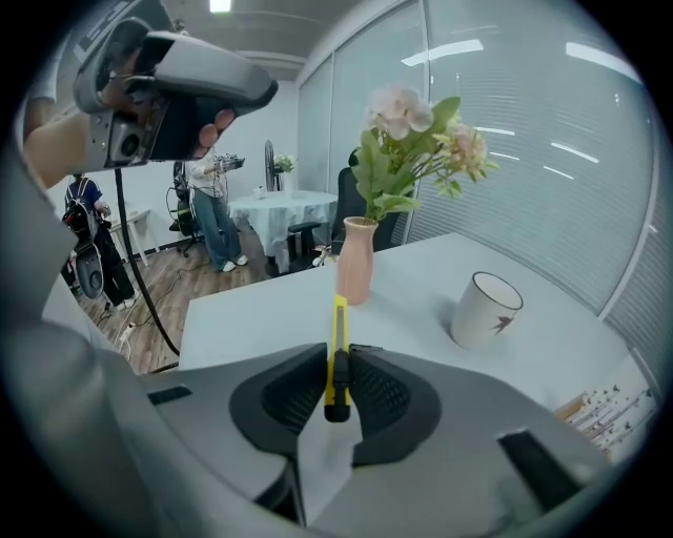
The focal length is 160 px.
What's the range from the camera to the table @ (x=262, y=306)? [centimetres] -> 24.4 cm
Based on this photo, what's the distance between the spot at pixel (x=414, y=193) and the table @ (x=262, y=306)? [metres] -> 0.970 m
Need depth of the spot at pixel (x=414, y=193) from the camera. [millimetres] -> 838 mm
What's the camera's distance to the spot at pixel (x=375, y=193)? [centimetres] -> 17.4 cm
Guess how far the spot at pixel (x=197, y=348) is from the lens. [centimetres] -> 16.2 cm
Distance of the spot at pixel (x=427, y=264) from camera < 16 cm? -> No
